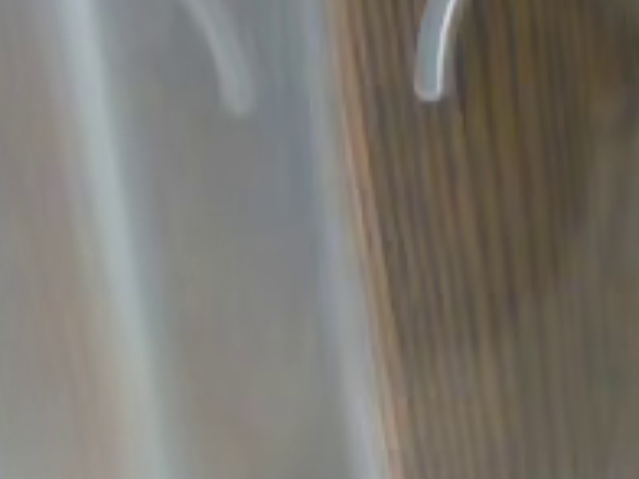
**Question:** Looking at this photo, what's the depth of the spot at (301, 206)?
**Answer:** 5.1 inches

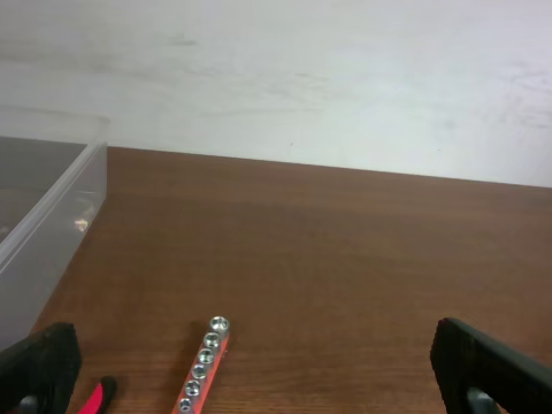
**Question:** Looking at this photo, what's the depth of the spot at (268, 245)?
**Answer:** 16.9 inches

